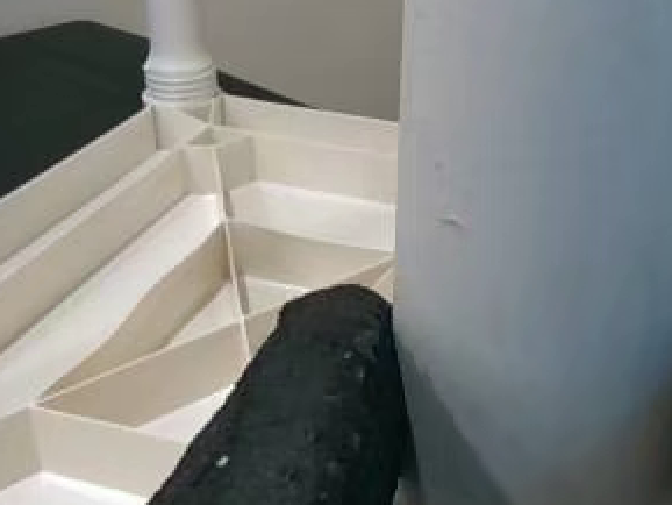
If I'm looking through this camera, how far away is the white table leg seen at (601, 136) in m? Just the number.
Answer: 0.071
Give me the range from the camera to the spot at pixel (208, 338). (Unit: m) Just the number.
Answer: 0.457
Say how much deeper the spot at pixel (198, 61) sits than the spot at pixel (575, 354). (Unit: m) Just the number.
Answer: 0.618
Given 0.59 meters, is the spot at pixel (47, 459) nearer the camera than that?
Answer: Yes.
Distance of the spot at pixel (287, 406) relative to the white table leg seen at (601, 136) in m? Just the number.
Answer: 0.032
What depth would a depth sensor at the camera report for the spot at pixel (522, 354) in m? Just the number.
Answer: 0.081
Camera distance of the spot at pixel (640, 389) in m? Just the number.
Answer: 0.081
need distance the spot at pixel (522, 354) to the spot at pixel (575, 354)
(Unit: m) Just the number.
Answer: 0.005
